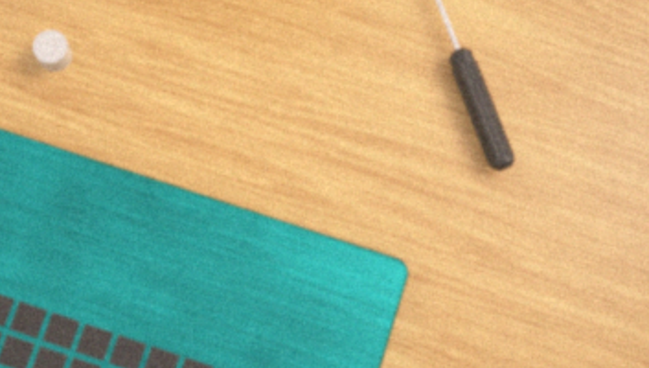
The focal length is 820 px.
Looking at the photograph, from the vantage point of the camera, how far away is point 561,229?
18.95 inches

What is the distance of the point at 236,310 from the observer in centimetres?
43.8

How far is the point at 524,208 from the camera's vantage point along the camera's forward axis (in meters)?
0.482

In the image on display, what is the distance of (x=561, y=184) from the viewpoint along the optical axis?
487 millimetres

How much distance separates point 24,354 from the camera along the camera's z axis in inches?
16.46

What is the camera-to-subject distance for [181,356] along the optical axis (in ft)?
1.406

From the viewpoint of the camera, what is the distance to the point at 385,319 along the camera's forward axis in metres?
0.446

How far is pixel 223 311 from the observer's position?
1.433 feet

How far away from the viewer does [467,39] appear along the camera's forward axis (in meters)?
0.501
